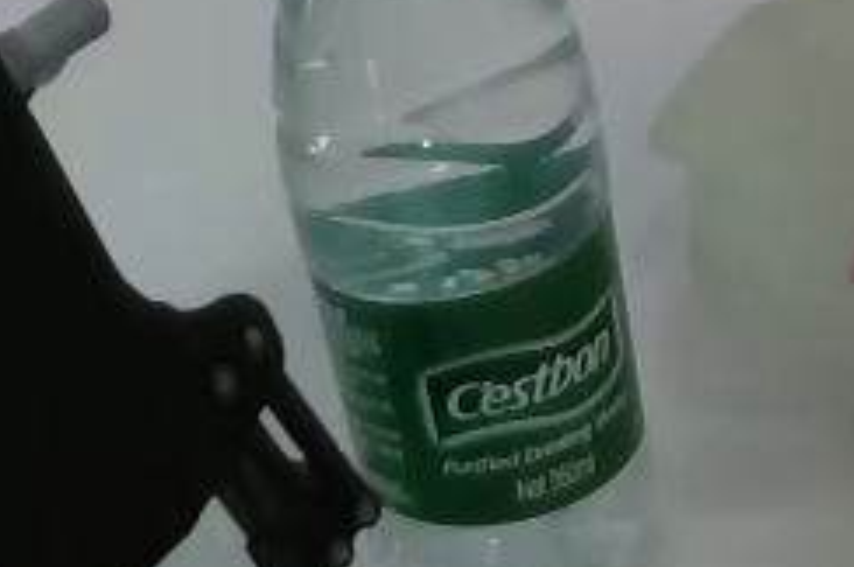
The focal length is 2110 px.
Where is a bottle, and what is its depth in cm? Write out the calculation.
Pixel: (435, 89)
Edge pixels: (284, 181), (599, 135)
Span in the image = sqrt((599 - 284)^2 + (181 - 135)^2) = 318 px
Physical span: about 5.8 cm
Distance from the camera = focal length * physical span / span in the image = 2110 * 5.8 / 318 = 38.5 cm
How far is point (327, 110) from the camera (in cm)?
37.9
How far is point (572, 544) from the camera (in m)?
0.424
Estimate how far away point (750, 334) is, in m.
0.498
